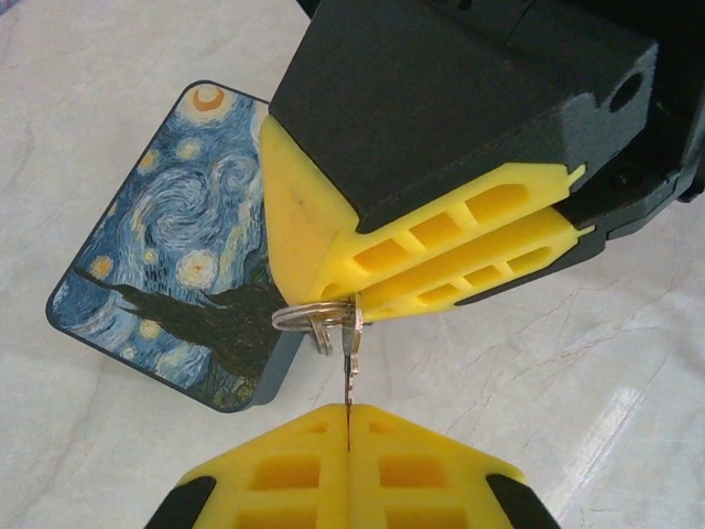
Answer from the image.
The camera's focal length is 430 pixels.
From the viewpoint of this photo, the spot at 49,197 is 13.4 inches away.
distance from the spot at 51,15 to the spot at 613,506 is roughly 23.3 inches
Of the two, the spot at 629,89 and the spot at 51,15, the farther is the spot at 51,15.
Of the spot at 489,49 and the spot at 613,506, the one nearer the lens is the spot at 489,49.
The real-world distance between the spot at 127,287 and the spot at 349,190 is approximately 8.2 inches.
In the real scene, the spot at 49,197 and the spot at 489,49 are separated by 14.9 inches, point to point.
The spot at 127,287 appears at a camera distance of 9.3 inches.
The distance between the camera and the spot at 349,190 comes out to 2.7 inches.
